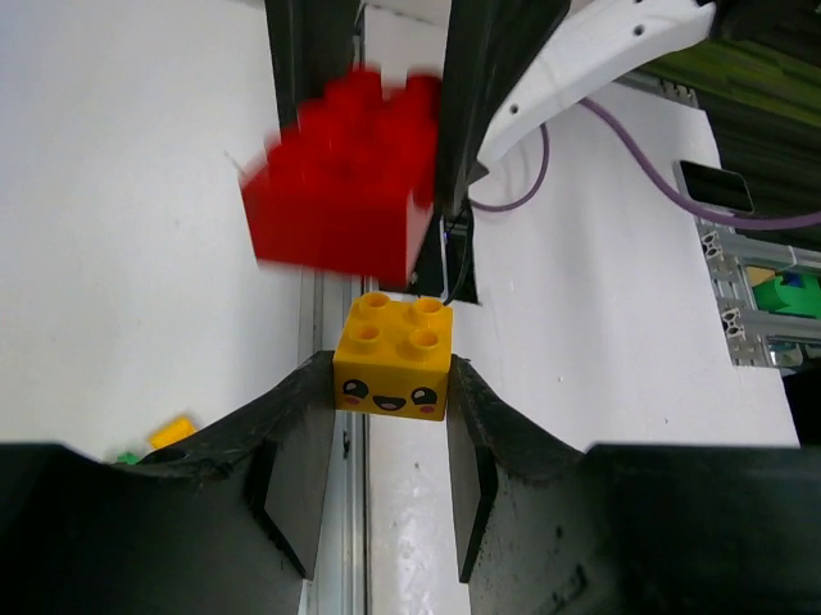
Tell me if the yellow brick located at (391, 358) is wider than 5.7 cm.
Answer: no
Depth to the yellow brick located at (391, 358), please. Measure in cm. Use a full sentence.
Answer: The camera is separated from the yellow brick located at (391, 358) by 13.7 cm.
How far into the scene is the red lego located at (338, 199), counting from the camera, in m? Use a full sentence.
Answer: The depth of the red lego located at (338, 199) is 0.091 m.
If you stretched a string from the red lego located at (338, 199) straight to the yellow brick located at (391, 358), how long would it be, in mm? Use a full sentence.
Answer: Taking depth into account, the red lego located at (338, 199) and the yellow brick located at (391, 358) are 57 mm apart.
